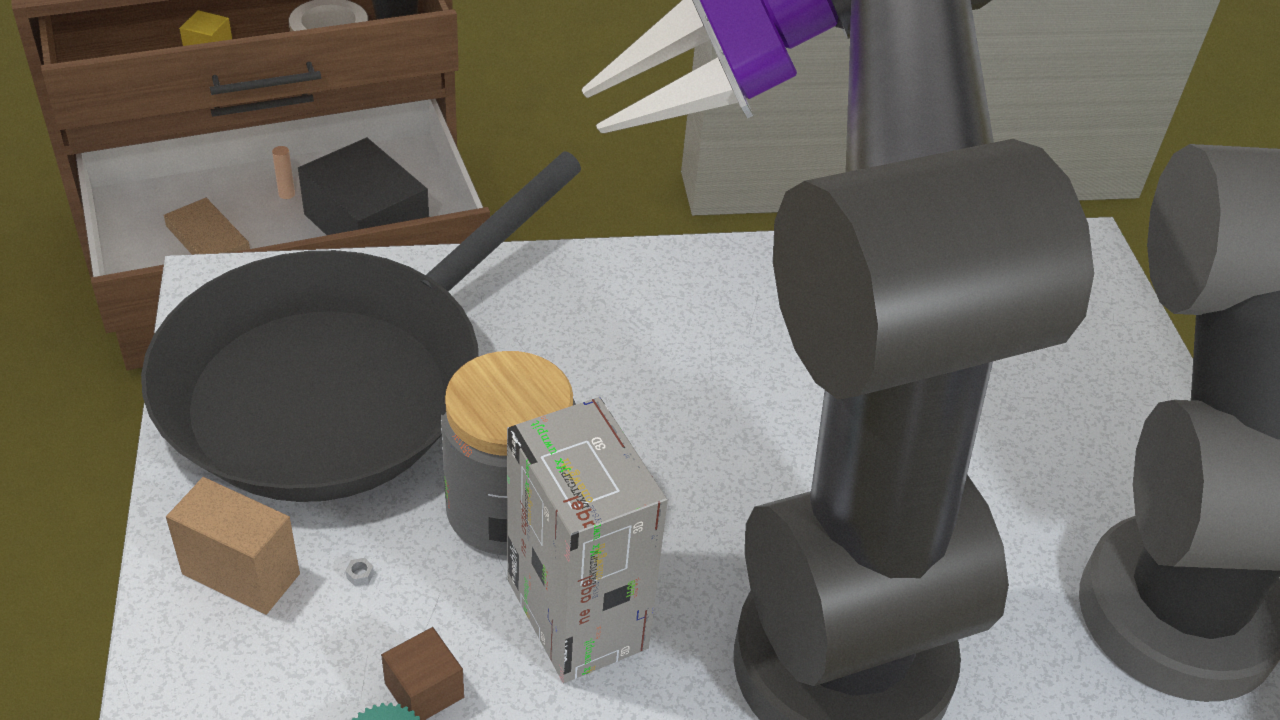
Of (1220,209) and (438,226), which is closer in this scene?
(1220,209)

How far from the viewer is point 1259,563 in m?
0.841

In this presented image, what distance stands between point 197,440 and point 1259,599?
73.0 cm

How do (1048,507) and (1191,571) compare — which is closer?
(1191,571)

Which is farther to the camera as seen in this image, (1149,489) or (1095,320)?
(1095,320)

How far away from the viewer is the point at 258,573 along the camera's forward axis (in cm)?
89.0

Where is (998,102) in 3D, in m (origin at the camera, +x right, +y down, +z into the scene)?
(0.630, -0.453, 2.472)

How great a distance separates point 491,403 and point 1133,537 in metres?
0.451

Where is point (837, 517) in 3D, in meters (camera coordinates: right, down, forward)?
(0.109, 0.087, 0.778)

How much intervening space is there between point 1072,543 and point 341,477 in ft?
1.722

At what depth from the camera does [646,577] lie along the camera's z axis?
2.818ft

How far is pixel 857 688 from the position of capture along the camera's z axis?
86.3cm

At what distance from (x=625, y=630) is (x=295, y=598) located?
224 millimetres

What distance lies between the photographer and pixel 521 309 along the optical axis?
1138mm

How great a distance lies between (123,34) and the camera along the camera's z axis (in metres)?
2.025

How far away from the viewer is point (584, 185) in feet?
8.559

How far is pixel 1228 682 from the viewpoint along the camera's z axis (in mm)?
902
